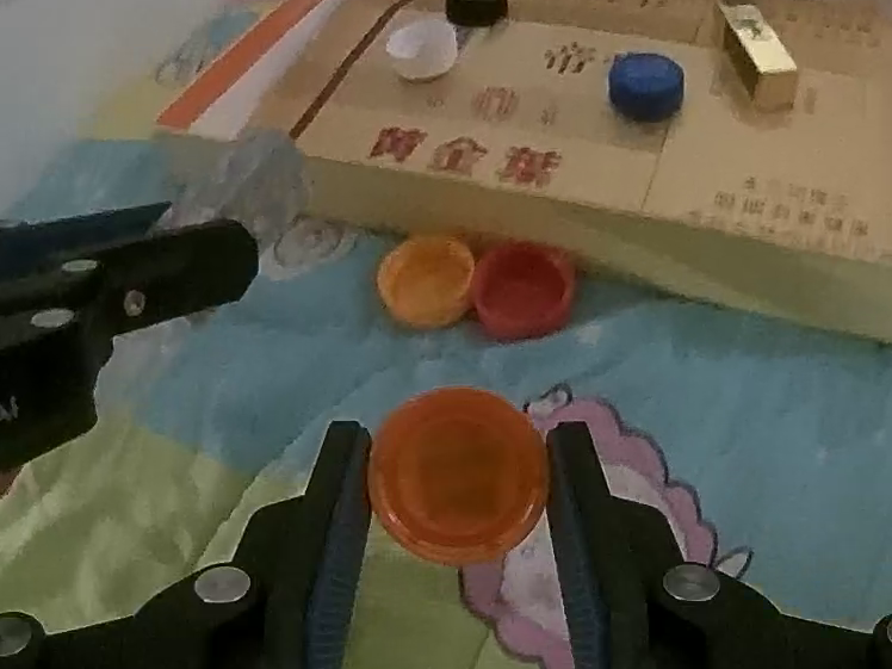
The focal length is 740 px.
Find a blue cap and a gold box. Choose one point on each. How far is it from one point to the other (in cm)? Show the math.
Blue cap: at (645, 84), depth: about 27.1 cm
Gold box: at (751, 47), depth: about 27.2 cm
Offset across the image: about 5.0 cm
Depth offset = 27.2 - 27.1 = 0.1 cm
Total distance = sqrt(offset across the image^2 + depth offset^2) = sqrt(5.0^2 + 0.1^2) = 5.0 cm
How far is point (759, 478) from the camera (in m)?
0.175
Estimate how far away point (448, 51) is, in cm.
31.4
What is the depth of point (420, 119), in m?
0.298
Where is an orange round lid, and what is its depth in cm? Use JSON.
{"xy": [460, 471], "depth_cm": 11.4}
